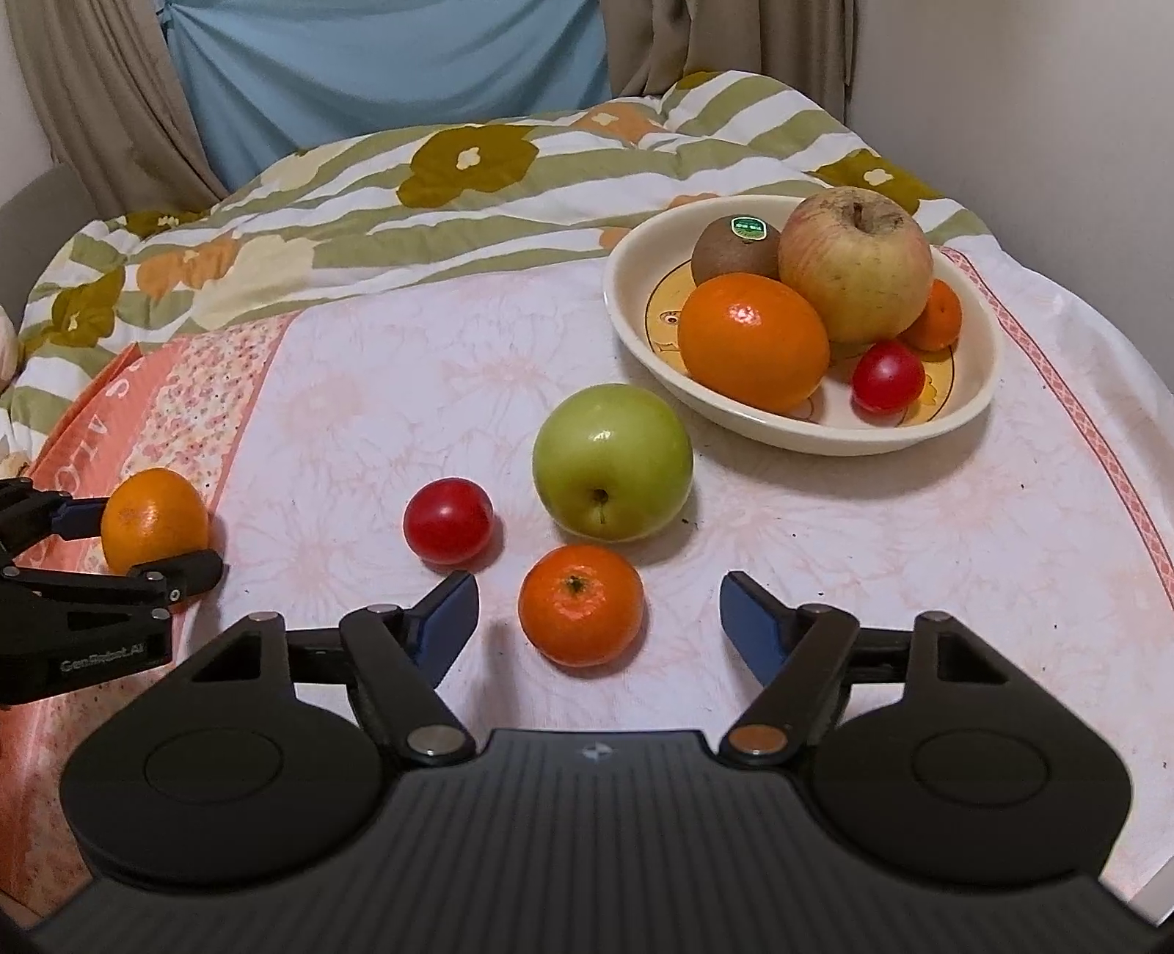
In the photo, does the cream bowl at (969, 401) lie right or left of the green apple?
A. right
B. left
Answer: A
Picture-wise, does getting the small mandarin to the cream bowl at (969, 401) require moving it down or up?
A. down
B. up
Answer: B
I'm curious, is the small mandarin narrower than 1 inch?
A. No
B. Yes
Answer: A
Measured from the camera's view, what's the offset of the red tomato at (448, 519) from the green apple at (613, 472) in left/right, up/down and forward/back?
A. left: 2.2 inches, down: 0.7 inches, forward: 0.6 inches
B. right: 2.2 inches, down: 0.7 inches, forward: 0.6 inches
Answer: A
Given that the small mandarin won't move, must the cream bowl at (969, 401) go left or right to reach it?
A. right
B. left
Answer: B
